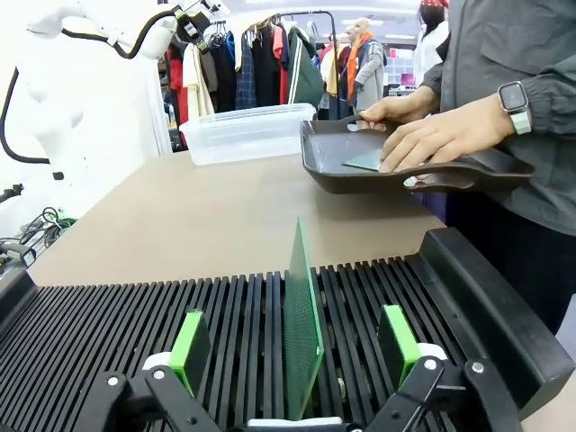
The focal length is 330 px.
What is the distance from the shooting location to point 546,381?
118mm

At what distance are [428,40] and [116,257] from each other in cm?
235.7

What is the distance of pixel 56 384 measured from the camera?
0.558 feet

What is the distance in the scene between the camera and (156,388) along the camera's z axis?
9.6cm

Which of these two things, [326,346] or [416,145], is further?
[416,145]

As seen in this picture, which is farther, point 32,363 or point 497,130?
point 497,130

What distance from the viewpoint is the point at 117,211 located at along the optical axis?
0.54 meters

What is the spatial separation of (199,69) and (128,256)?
171.4 cm

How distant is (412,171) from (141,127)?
186.2cm

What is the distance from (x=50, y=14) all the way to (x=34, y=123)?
324 mm

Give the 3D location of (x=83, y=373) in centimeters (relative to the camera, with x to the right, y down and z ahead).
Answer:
(-14.6, 10.6, 18.1)

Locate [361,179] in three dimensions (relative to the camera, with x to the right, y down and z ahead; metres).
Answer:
(0.080, -0.050, 0.351)

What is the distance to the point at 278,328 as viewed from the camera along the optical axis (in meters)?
0.22

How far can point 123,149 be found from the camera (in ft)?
5.93

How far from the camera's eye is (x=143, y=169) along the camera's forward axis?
2.675ft

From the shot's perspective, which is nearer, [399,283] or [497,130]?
[399,283]

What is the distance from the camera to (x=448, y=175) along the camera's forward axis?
0.33m

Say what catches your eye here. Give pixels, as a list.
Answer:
- board (301,324)
